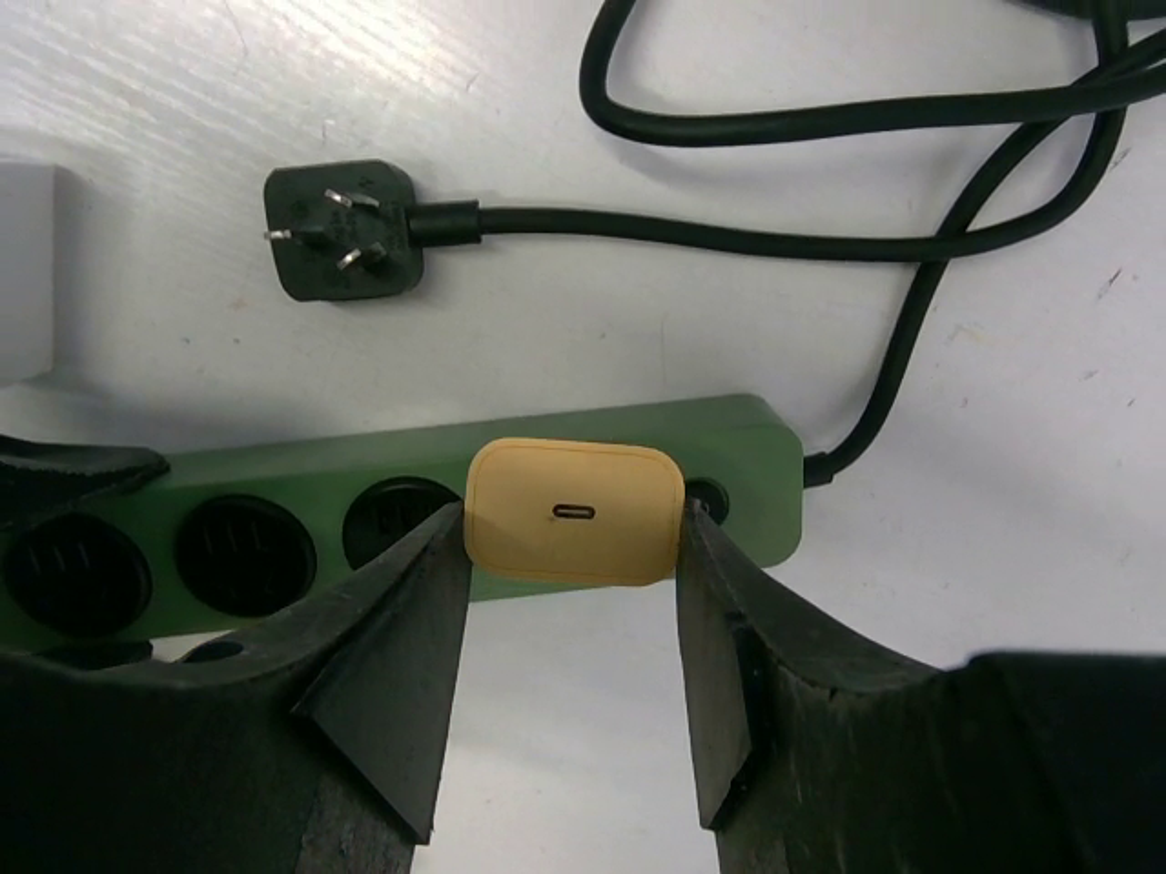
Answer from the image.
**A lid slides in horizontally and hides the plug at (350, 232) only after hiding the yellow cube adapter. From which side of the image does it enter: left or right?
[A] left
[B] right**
B

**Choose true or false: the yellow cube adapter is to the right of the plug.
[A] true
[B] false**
A

